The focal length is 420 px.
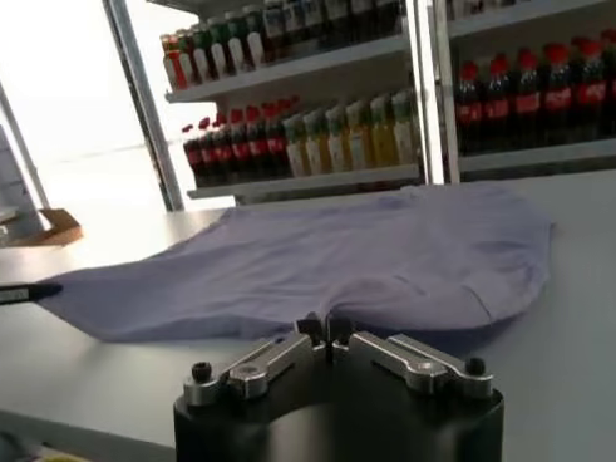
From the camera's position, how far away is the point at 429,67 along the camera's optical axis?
102.1 centimetres

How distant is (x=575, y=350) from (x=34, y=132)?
10.800 ft

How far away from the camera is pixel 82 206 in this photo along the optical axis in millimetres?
2869

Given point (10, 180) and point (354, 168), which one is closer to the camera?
point (354, 168)

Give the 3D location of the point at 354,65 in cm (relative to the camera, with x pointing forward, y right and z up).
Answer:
(152.5, 17.1, 60.3)

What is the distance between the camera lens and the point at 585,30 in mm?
1224

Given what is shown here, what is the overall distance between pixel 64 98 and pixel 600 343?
297.6cm

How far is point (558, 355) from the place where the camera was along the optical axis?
0.970 ft

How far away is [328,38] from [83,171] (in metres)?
2.141

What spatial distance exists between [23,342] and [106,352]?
14.2 centimetres

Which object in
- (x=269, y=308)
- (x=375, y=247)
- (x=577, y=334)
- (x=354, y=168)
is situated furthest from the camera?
(x=354, y=168)

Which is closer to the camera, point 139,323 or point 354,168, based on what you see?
point 139,323

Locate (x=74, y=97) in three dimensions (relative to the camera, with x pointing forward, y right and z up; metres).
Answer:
(2.528, -1.408, 0.806)

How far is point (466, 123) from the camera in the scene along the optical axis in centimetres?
113.0

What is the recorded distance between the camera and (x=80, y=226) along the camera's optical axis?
2.802 metres

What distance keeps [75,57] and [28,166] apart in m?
0.966

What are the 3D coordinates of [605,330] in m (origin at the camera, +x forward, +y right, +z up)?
(0.308, 0.225, -0.075)

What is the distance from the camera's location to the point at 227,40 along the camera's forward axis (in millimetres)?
1369

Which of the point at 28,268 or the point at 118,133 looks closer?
the point at 28,268

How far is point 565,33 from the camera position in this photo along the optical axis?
1.241 m

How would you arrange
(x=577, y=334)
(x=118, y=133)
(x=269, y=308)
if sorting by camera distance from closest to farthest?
(x=577, y=334)
(x=269, y=308)
(x=118, y=133)

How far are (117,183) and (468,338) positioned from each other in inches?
106.28

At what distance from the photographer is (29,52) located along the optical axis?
8.342 feet
